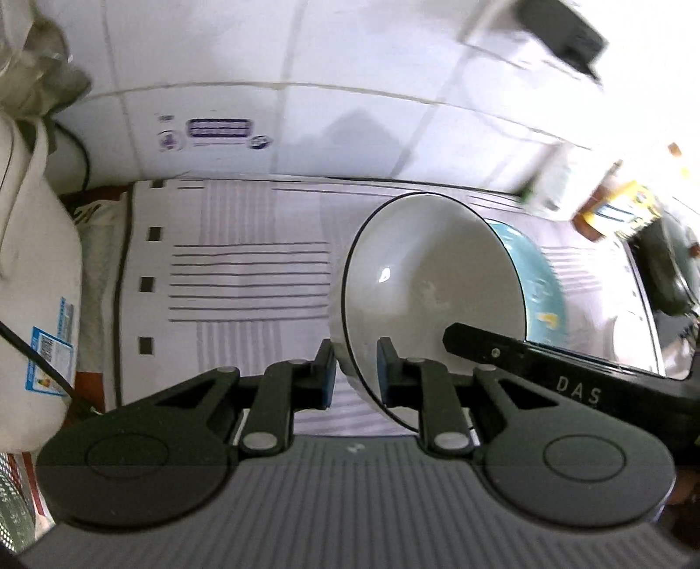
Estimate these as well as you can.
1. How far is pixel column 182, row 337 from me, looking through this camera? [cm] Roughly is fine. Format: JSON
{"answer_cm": 25}
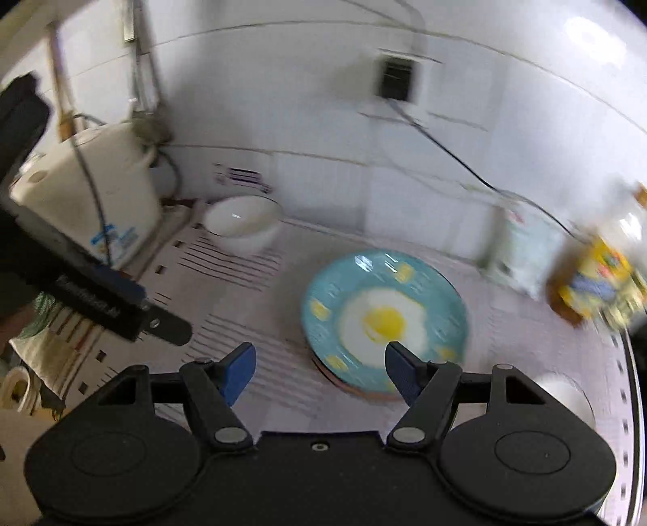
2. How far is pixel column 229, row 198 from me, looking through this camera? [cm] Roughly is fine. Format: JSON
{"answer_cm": 47}
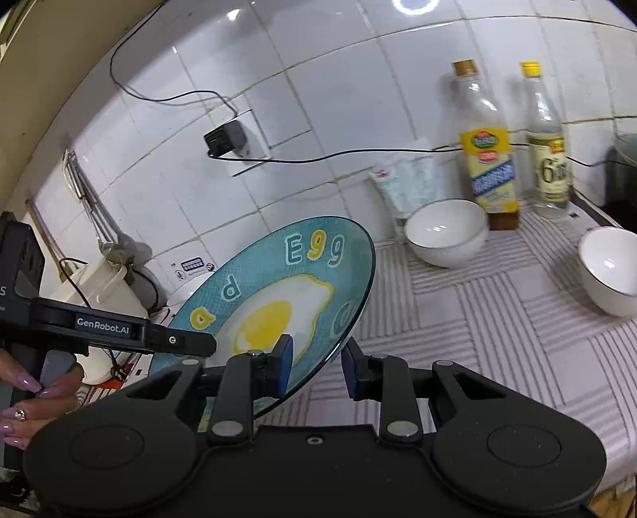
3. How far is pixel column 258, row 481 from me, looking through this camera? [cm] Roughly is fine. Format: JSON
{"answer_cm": 4}
